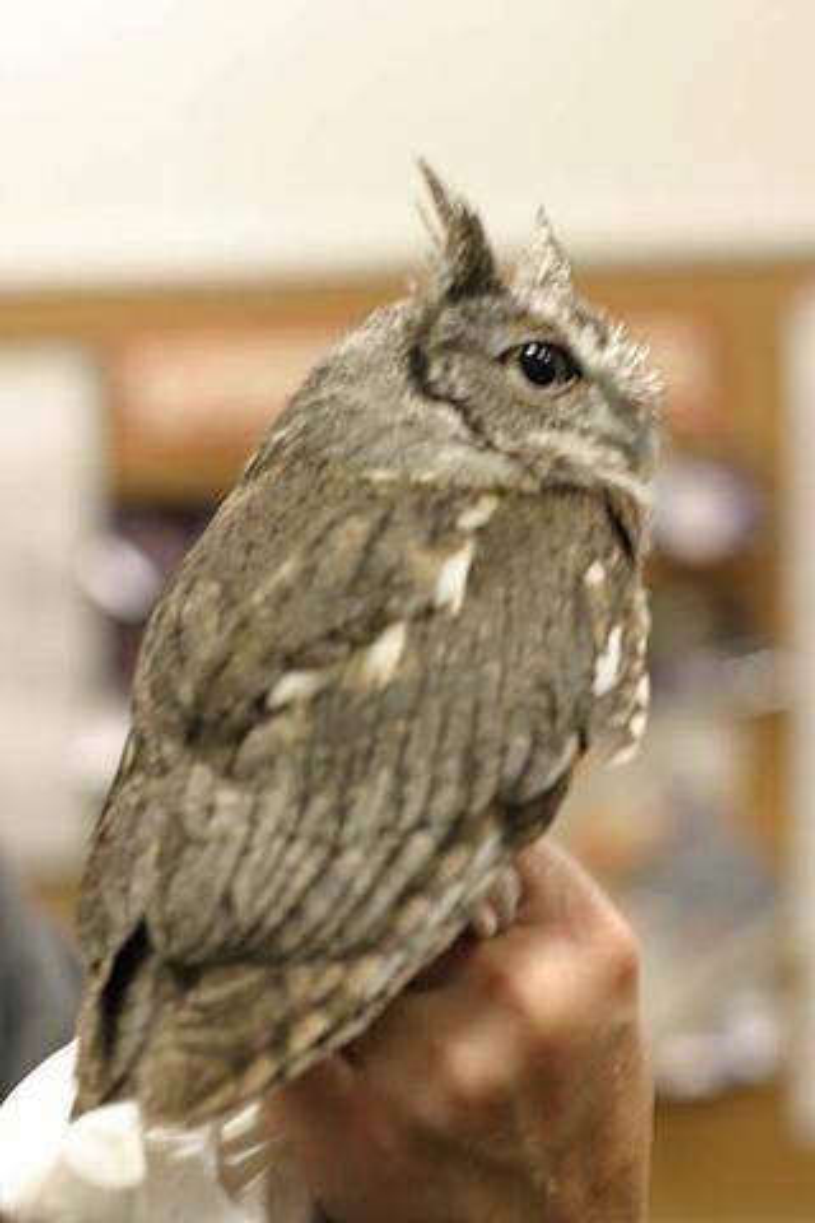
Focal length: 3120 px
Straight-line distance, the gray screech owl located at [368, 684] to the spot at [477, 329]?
Close to 9.0 centimetres.
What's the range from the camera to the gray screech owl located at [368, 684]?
I'd say 59.9 centimetres.
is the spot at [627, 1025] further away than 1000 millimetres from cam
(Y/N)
N
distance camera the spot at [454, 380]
64.6 centimetres.
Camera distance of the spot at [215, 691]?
The spot at [215, 691] sits about 60.8 centimetres away.
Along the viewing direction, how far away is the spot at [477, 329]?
Looks like 64.8 centimetres.
